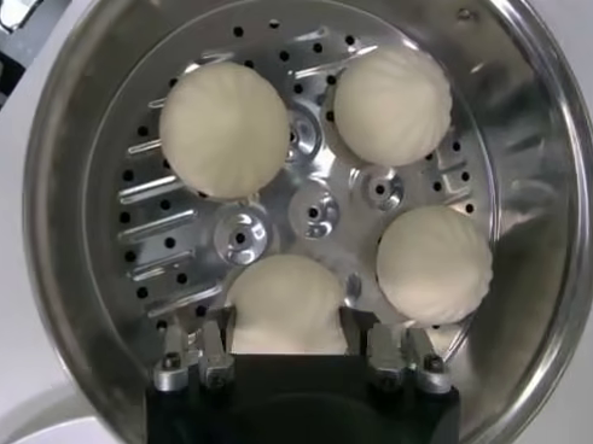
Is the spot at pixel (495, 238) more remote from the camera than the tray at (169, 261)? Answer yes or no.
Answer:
yes
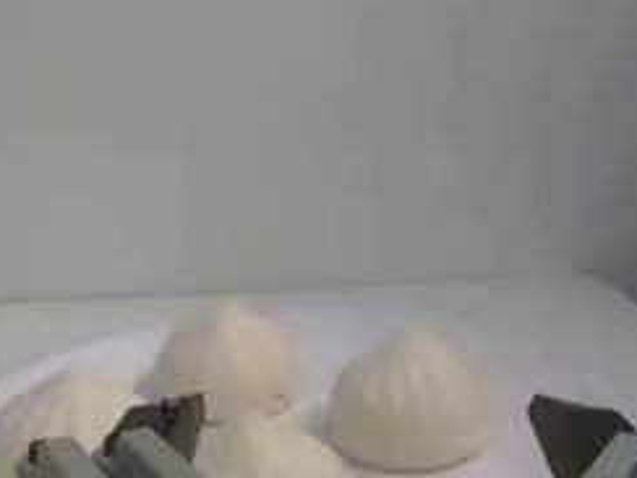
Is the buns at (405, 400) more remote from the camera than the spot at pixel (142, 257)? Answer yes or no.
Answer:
no
